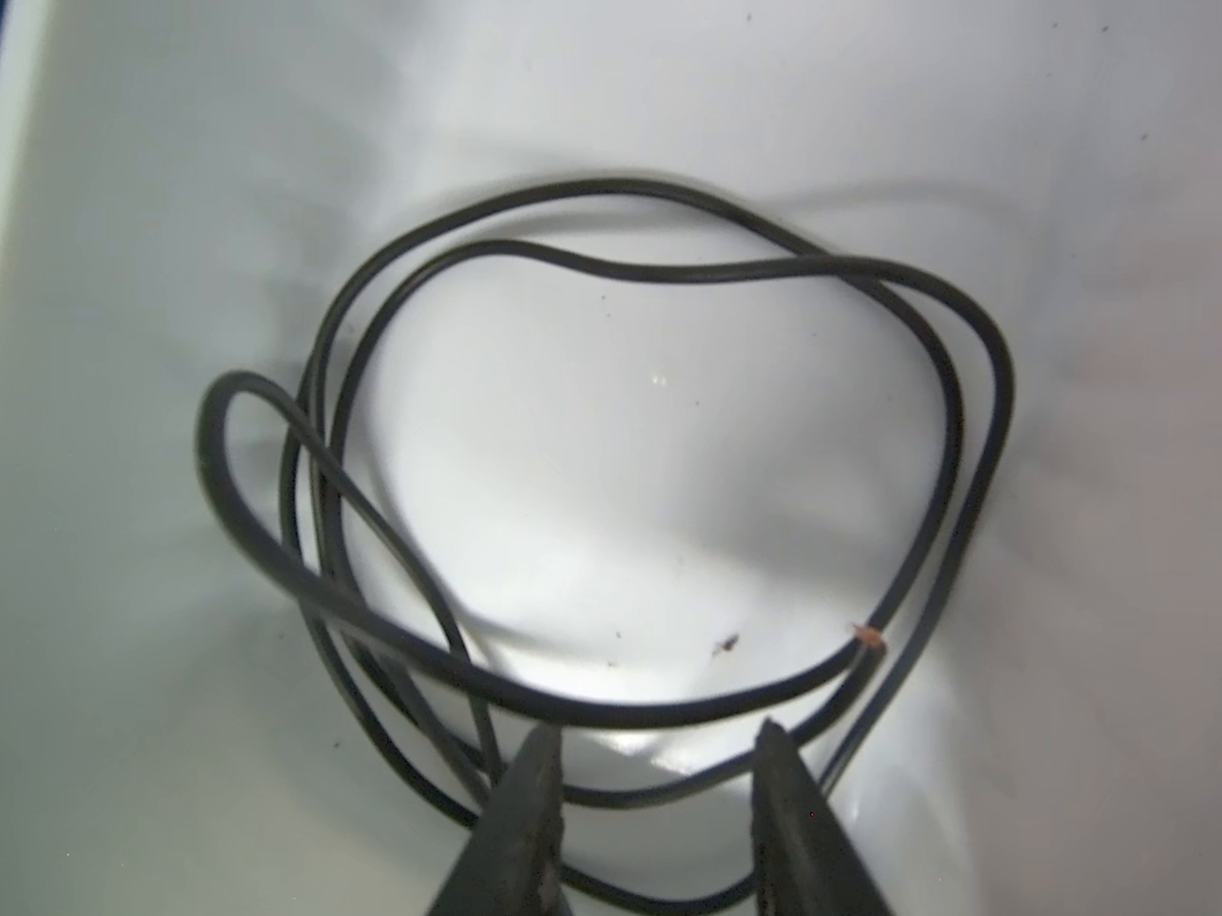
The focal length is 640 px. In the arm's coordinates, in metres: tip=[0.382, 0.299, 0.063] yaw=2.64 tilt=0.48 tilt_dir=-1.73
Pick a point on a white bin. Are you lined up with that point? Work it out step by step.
White bin: pixel (1153, 88)
Where the gripper would land: (682, 648)
Offset right in the image: about 0.083 m
Offset up in the image: about 0.100 m
Image right, in the arm's axes = (cos(yaw), sin(yaw)) = (cos(2.64), sin(2.64)) = (-0.877, 0.481)
Image up, in the arm's axes = (-sin(yaw), cos(yaw)) = (-0.481, -0.877)
Move = offset right * image right + offset up * image up = 0.083 * (-0.877, 0.481) + 0.100 * (-0.481, -0.877) = (-0.121, -0.048) m
Goal = tip + move = (0.382, 0.299) + (-0.121, -0.048) = (0.261, 0.251) m
Distance to move = sqrt((-0.121)^2 + (-0.048)^2) = 0.130 m
Lined up (within 0.02 m)? 0.130 >= 0.02, so no
